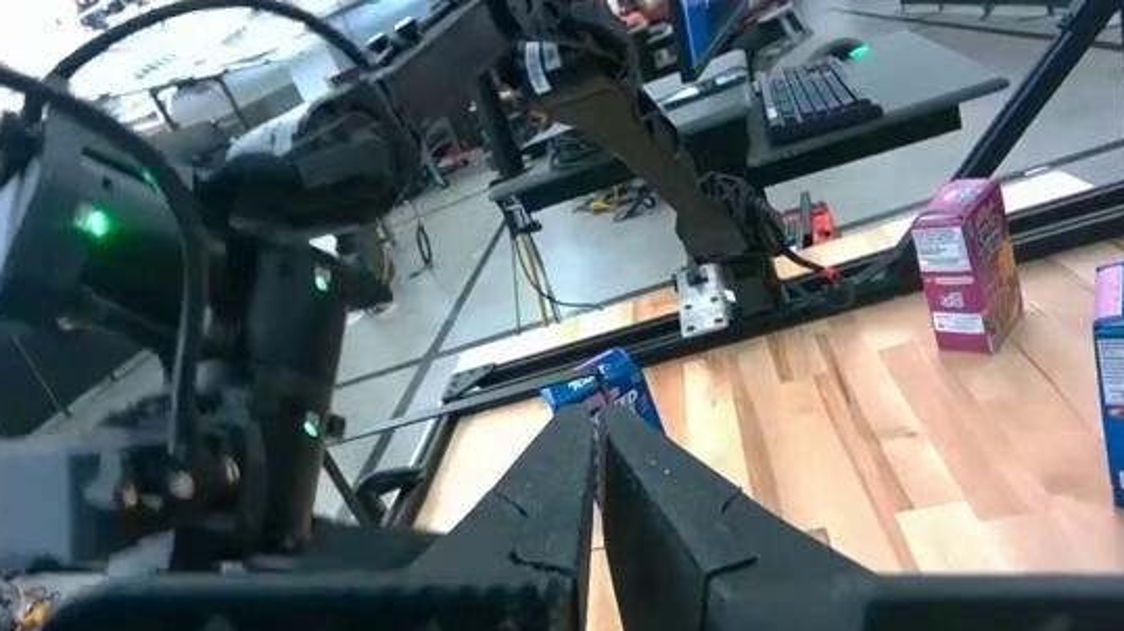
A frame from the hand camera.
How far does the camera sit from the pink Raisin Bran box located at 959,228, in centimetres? 50.5 cm
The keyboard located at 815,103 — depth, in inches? 41.9 in
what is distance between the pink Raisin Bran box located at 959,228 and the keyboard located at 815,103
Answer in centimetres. 63.4 cm
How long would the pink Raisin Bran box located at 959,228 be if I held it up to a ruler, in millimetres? 140 mm
